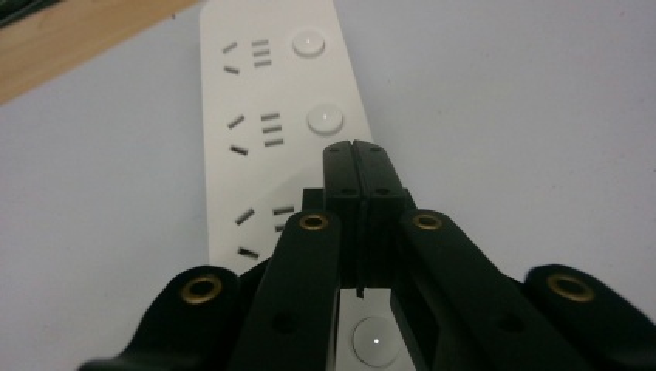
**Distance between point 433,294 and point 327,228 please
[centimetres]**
3

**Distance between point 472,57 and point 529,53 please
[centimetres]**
3

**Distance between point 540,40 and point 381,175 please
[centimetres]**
17

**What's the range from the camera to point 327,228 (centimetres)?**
8

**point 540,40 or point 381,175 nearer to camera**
point 381,175

